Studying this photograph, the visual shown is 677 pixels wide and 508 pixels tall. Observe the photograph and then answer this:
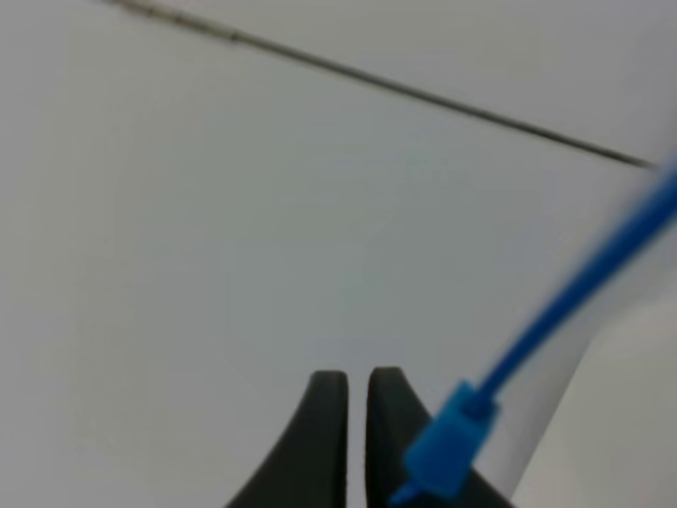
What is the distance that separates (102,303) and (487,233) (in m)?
0.207

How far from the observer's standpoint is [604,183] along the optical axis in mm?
329

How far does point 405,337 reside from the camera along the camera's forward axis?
353 millimetres

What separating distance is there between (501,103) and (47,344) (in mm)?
269

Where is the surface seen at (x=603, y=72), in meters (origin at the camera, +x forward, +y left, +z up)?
(0.312, -0.125, 0.089)

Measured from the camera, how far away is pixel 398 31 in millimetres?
305

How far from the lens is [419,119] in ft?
1.043

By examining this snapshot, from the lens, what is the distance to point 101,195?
1.068 feet

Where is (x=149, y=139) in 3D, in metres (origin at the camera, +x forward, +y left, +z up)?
(0.318, 0.096, 0.059)

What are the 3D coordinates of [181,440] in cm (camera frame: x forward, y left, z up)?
(36.8, 9.3, -10.4)

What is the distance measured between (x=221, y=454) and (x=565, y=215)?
232 millimetres

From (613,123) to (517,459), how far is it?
0.634 feet

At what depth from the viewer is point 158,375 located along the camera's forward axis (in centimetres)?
35.5

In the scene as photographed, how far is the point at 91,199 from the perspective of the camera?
32.6 centimetres

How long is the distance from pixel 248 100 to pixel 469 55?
0.109m

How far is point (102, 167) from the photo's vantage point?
0.322 meters

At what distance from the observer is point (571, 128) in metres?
0.320

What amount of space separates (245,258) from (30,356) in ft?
0.426
